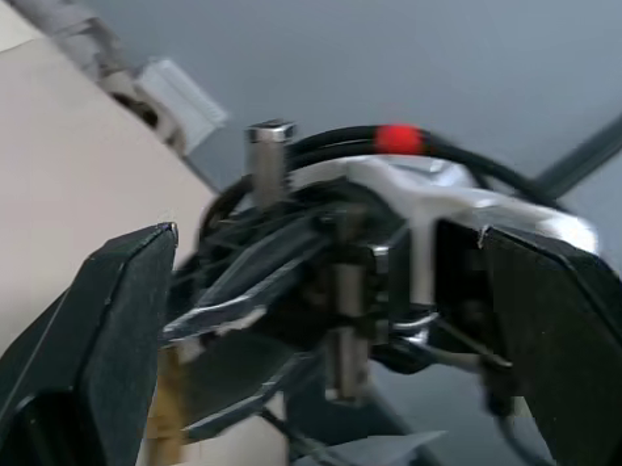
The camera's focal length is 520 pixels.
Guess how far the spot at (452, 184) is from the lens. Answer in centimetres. 18.7 centimetres.
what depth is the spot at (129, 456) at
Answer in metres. 0.073 metres.
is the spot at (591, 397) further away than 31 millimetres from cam Yep.
